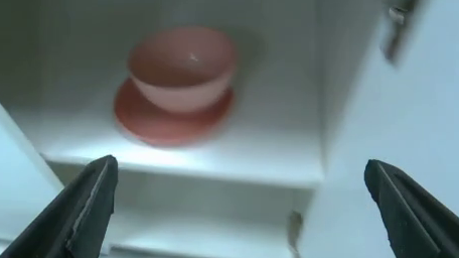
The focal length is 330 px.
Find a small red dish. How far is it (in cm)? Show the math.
Pixel: (158, 126)
Opposite edges: (114, 109), (221, 120)
Apparent size = sqrt((221 - 114)^2 + (120 - 109)^2) = 108 px
Actual size: about 16.1 cm
Depth = focal length * actual size / apparent size = 330 * 16.1 / 108 = 49.2 cm
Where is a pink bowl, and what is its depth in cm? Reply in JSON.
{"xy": [183, 59], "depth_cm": 50.5}
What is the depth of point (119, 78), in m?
0.559
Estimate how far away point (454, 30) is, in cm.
15.3
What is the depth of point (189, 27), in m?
0.492
